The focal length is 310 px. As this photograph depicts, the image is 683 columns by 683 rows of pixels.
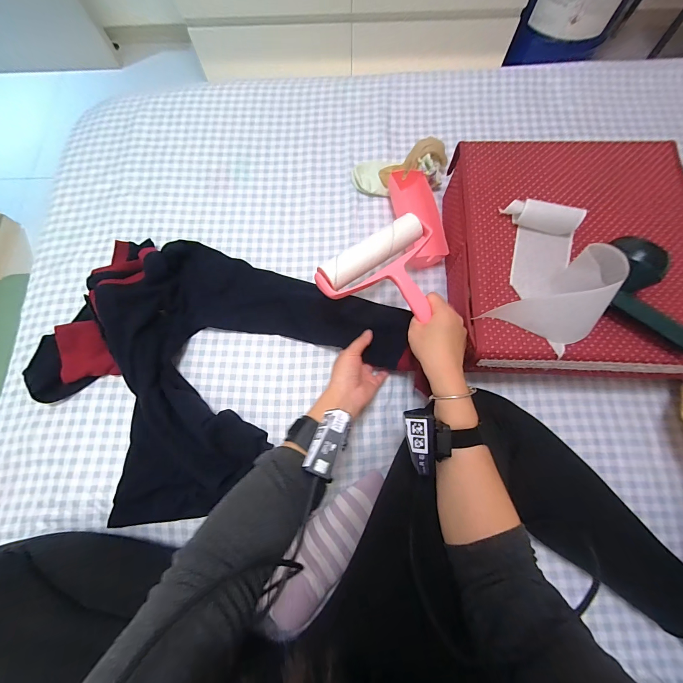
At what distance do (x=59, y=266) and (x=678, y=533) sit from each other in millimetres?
1067

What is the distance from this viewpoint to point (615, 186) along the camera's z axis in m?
0.452

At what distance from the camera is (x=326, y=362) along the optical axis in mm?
508

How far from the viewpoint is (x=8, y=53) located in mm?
1561

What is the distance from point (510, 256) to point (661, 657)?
0.553 m

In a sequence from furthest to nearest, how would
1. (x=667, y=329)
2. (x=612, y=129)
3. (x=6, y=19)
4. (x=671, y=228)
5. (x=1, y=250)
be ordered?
1. (x=6, y=19)
2. (x=1, y=250)
3. (x=612, y=129)
4. (x=671, y=228)
5. (x=667, y=329)

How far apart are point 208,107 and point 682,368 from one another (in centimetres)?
91.6

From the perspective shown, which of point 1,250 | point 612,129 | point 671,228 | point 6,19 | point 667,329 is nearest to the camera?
point 667,329

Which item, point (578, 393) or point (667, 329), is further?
point (578, 393)

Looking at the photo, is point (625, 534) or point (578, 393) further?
point (578, 393)

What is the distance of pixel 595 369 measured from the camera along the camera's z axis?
0.408 m

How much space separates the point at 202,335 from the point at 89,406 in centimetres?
19.9

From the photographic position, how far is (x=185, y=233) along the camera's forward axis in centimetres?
57.5

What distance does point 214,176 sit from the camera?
1.997 feet

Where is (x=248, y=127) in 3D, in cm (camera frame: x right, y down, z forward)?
(-19.0, -43.5, 63.7)

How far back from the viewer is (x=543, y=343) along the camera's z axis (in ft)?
1.311

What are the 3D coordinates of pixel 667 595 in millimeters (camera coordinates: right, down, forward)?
(398, 309, 382)

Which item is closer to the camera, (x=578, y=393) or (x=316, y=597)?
(x=316, y=597)

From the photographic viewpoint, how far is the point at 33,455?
1.536 ft

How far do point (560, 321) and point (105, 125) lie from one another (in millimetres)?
905

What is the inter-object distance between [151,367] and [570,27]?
66.19 inches

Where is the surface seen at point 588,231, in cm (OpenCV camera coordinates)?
(35.0, -15.5, 44.3)

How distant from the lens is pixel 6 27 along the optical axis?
4.904 feet
